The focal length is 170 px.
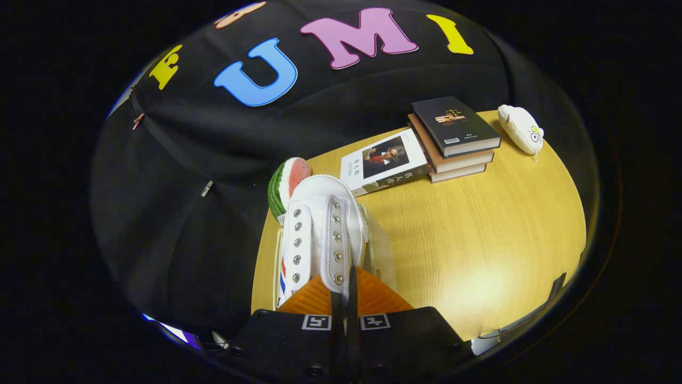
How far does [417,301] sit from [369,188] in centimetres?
36.0

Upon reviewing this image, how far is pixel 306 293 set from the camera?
0.096 meters

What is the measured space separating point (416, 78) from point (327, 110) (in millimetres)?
402

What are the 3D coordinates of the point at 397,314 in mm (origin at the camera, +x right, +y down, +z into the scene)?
(25, 65, 64)

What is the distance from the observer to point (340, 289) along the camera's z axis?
0.359 ft

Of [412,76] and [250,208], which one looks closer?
[412,76]

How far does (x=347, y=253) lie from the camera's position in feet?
0.455

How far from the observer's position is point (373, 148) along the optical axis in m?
0.537

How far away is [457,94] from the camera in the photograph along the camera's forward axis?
51.3cm

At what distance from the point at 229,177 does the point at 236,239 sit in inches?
16.71

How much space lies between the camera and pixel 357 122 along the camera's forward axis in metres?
0.681

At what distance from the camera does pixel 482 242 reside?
287 millimetres

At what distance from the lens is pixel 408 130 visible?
481 mm

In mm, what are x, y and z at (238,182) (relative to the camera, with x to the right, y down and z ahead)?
(-646, -112, 915)

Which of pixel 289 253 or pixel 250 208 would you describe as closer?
pixel 289 253

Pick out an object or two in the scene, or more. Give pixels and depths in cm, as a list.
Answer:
- table (479, 229): 30.8 cm
- watermelon toy (285, 184): 52.6 cm
- white shoe (320, 235): 13.9 cm

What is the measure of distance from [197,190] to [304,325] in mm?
1096

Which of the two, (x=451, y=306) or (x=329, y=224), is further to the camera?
(x=451, y=306)
